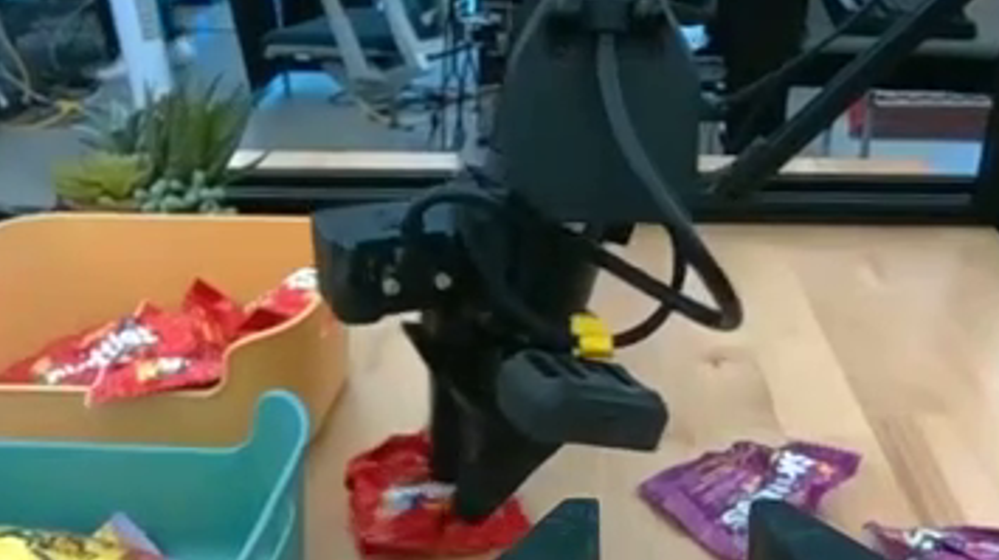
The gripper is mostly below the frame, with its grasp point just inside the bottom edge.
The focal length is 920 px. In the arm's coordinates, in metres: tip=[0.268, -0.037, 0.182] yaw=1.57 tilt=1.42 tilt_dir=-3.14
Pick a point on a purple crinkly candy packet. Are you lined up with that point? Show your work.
Purple crinkly candy packet: pixel (704, 493)
Spot straight below the gripper: below the picture
Gap right in the picture ~ 0.033 m
Gap up in the picture ~ 0.257 m
Picture right, in the arm's axes = (cos(yaw), sin(yaw)) = (cos(1.57), sin(1.57)) = (0.001, 1.000)
Picture up, in the arm's axes = (-sin(yaw), cos(yaw)) = (-1.000, 0.001)
Move = gap right * picture right + gap up * picture up = 0.033 * (0.001, 1.000) + 0.257 * (-1.000, 0.001) = (-0.257, 0.033) m
New position = tip + move = (0.268, -0.037) + (-0.257, 0.033) = (0.011, -0.004) m
Length of the move = sqrt((-0.257)**2 + 0.033**2) = 0.259 m
Lined up (within 0.02 m)? 0.259 >= 0.02, so no
